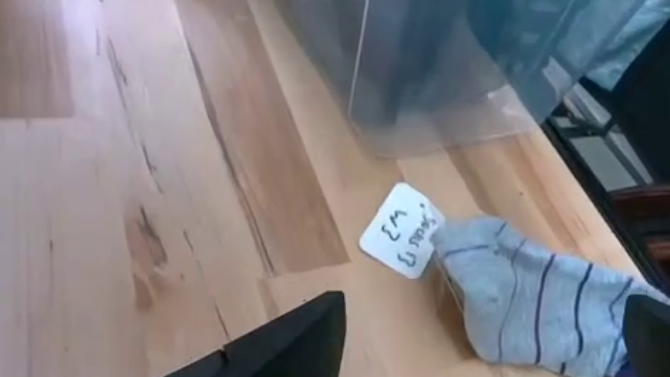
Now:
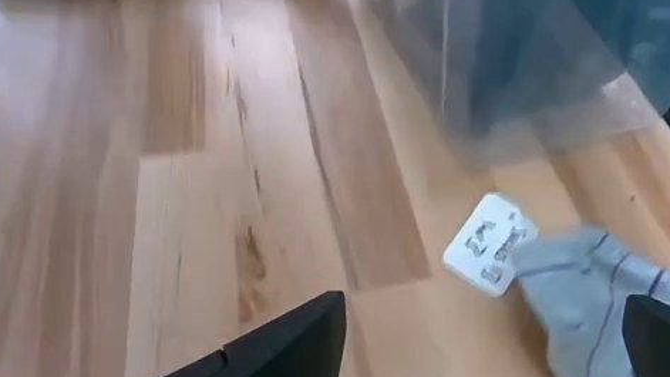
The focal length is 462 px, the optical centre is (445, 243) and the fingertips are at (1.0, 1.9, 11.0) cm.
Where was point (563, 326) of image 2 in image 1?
[483, 301]
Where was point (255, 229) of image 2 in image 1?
[148, 210]
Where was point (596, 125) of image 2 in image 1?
[484, 128]
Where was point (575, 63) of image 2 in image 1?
[467, 72]
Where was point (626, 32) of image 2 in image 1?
[509, 49]
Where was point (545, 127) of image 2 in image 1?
[442, 125]
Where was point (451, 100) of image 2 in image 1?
[361, 91]
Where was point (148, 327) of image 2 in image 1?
[13, 319]
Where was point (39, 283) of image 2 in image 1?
out of view
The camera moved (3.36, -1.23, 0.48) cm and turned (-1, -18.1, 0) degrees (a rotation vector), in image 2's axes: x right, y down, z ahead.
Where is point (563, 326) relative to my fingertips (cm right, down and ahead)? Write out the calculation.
Same point in image 1: (483, 301)
Lens distortion: small
With the camera's turn undone = (483, 301) rotated by (1, 18.1, 0) degrees = (639, 297)
Disparity in x = 639 − 563 = 76 px
Pixels from centre = 639 − 445 = 194 px
Depth = (focal length × move right − pixels from centre × move ahead) ÷ disparity = (462 × 3.36 − 194 × 0.48) ÷ 76 = (1552.32 − 93.12) ÷ 76 = 1459.2 ÷ 76 = 19.2 cm
Right of the camera = (x − centre x) × depth ÷ focal length = (563 − 445) × 19.2 ÷ 462 = 4.9 cm
Down from the camera = (y − centre y) × depth ÷ focal length = (326 − 243) × 19.2 ÷ 462 = 3.4 cm
Offset = (right, down, depth) − fingertips = (4.9, 3.4, 19.2) − (1.0, 1.9, 11.0) = (3.9, 1.5, 8.2) cm
Would the fingertips close on that exact spot? no
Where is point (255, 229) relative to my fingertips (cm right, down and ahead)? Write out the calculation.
Same point in image 1: (148, 210)
Lens distortion: small
With the camera's turn undone = (148, 210) rotated by (1, 18.1, 0) degrees = (324, 207)
Disparity in x = 324 − 255 = 69 px
Pixels from centre = 324 − 445 = -121 px
Depth = (focal length × move right − pixels from centre × move ahead) ÷ disparity = (462 × 3.36 − (-121) × 0.48) ÷ 69 = (1552.32 − (-58.08)) ÷ 69 = 1610.4 ÷ 69 = 23.3 cm
Right of the camera = (x − centre x) × depth ÷ focal length = (255 − 445) × 23.3 ÷ 462 = -9.6 cm
Down from the camera = (y − centre y) × depth ÷ focal length = (229 − 243) × 23.3 ÷ 462 = -0.7 cm
Offset = (right, down, depth) − fingertips = (-9.6, -0.7, 23.3) − (1.0, 1.9, 11.0) = (-10.6, -2.6, 12.3) cm
Would the fingertips close on that exact spot? no
